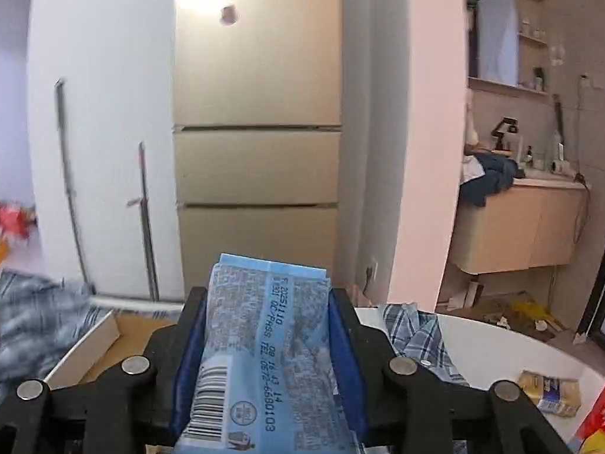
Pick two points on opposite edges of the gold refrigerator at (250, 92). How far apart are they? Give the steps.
Real size ~ 51.5 cm
Edges: (173, 92), (340, 92)
Size in pixels = 340 - 173 = 167 px
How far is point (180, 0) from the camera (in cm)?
97.8
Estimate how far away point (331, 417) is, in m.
0.079
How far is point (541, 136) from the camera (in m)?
1.565
